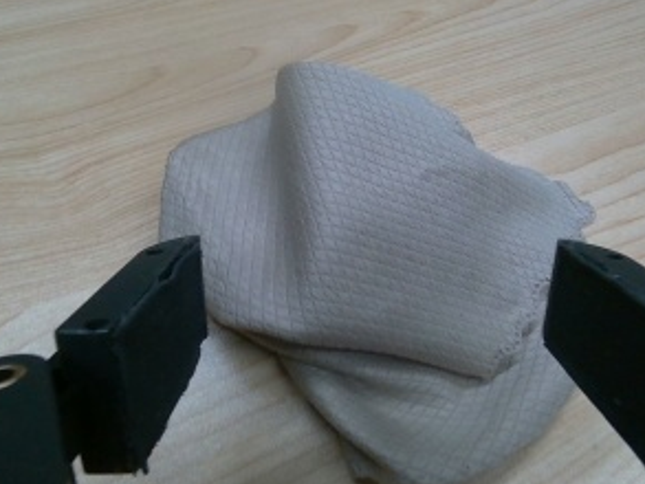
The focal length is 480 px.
> Would you say the cloth @ (x=379, y=273) sits under 0.22m away from the camera?
Yes
> Need depth of the spot at (x=234, y=31) from the camera. (Unit: meters)
0.221m
> how far between the spot at (x=238, y=137) and the cloth @ (x=379, y=273)
(Unit: meters)
0.063m
> How far is the spot at (x=234, y=31) from the spot at (x=144, y=117) (meters)?
0.066m
> what is distance of the spot at (x=249, y=225) to the camera
(Unit: meters)
0.132m
> Find the depth of the spot at (x=144, y=117). (Unit: meters)
0.188m
> The spot at (x=615, y=179) — depth (meters)?
0.183m
> camera to the spot at (x=150, y=265) distance pls
(Unit: meters)
0.084m
